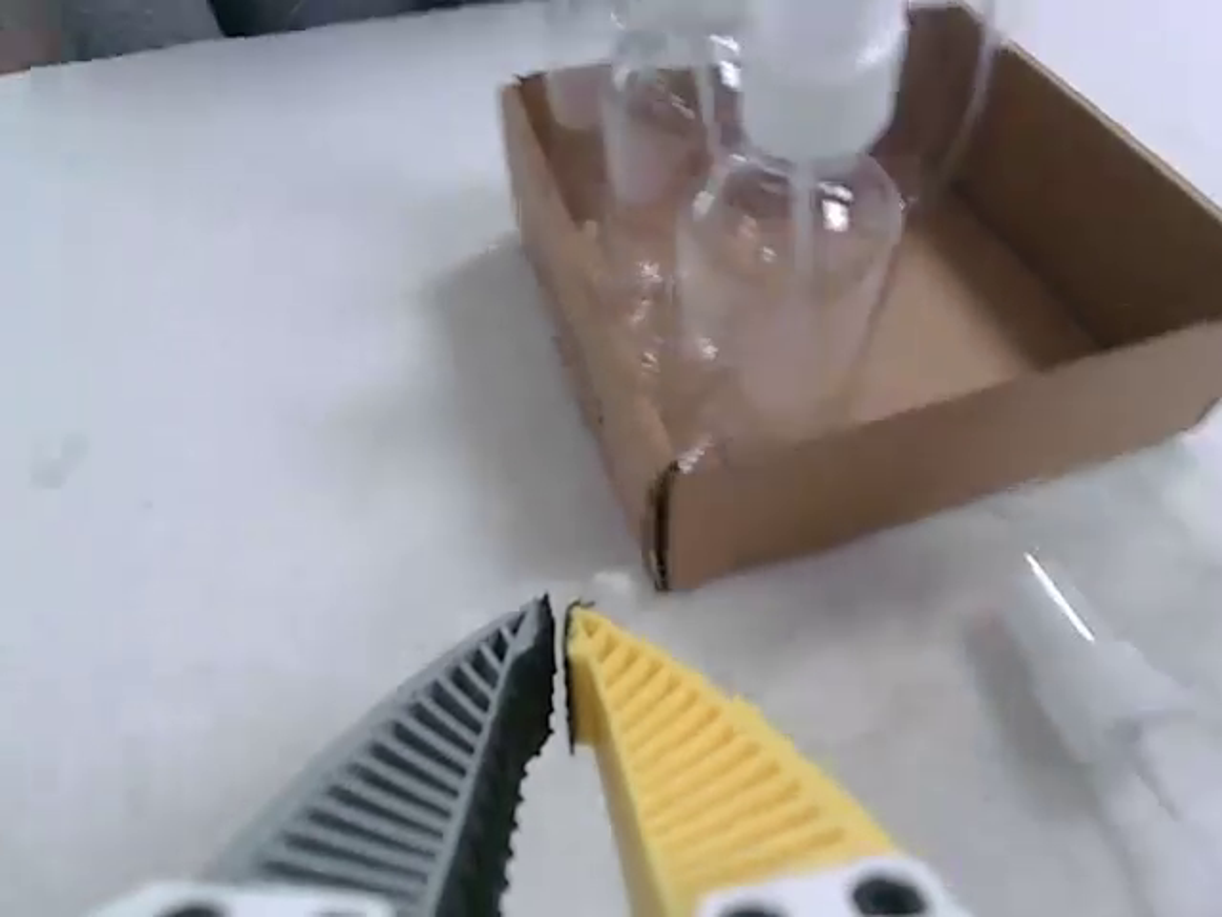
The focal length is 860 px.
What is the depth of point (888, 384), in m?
0.259
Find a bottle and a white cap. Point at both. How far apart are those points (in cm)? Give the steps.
Bottle: pixel (791, 230), depth ≈ 15.4 cm
White cap: pixel (821, 58), depth ≈ 12.4 cm
Difference in the image plane ≈ 1.7 cm
Depth difference = 15.4 - 12.4 = 3.0 cm
Distance = √(difference in the image plane² + depth difference²) = √(1.7² + 3.0²) = 3.4 cm
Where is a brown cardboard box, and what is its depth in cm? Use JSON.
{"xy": [1045, 342], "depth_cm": 26.4}
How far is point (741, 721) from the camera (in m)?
0.102
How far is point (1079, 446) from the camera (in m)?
0.220
